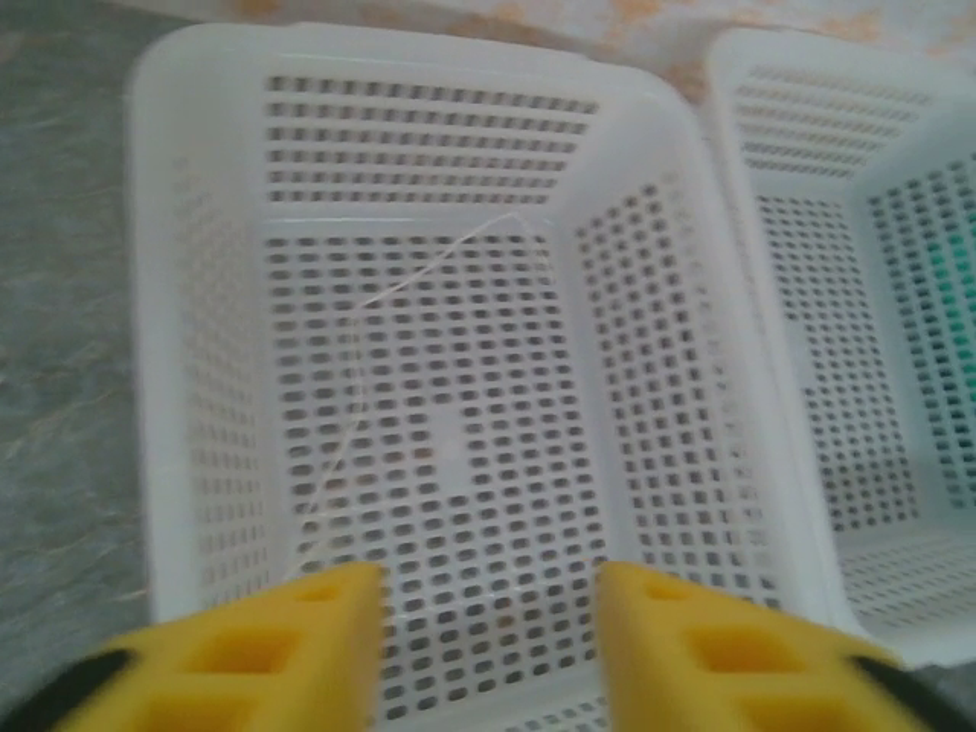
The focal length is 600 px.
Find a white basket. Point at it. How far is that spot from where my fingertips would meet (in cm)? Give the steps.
Where the fingertips would meet: at (488, 589), depth ≈ 9.4 cm
White basket: at (568, 418), depth ≈ 36.7 cm
Forward = object depth − fingertip depth = 36.7 − 9.4 = 27.3 cm
Right of the fingertips ≈ 5.2 cm
Down from the fingertips ≈ -0.3 cm
Straight-line distance = √(forward² + right² + down²) = √(27.3² + 5.2² + (-0.3)²) = 27.8 cm
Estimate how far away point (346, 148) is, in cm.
29.6
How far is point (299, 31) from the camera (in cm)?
24.7
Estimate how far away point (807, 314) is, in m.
0.45
